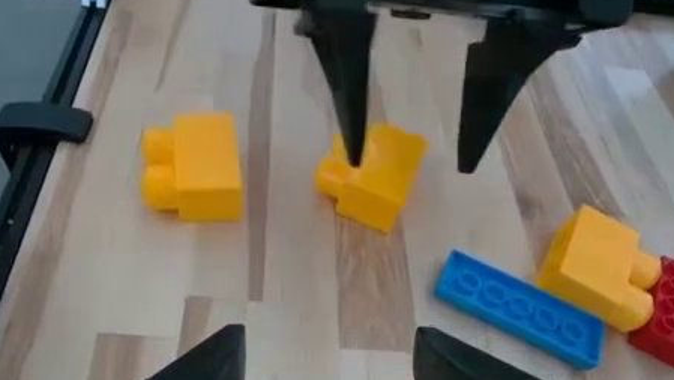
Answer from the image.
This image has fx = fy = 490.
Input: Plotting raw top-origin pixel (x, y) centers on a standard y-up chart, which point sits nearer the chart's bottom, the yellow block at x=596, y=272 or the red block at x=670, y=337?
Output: The yellow block.
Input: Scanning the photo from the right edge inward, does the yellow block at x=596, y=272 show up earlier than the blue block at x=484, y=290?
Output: Yes.
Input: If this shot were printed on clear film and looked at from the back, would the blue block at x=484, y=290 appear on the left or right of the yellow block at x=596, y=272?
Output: Right.
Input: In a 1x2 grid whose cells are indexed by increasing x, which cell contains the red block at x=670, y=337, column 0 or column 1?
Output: Column 1.
